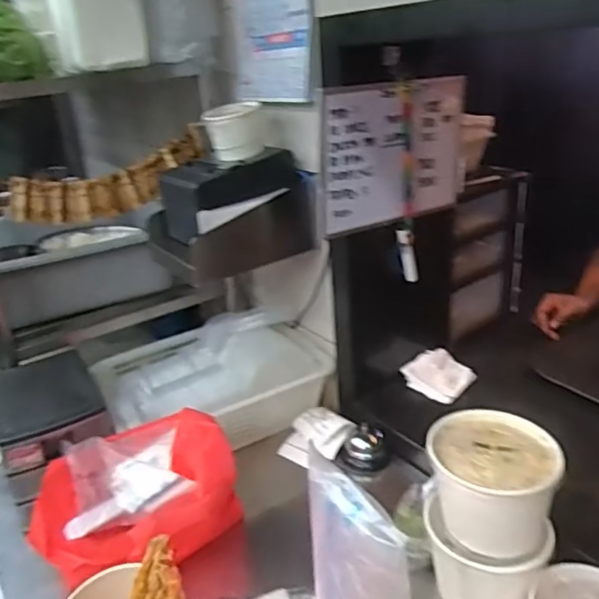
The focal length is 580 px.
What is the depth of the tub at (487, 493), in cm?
68.0
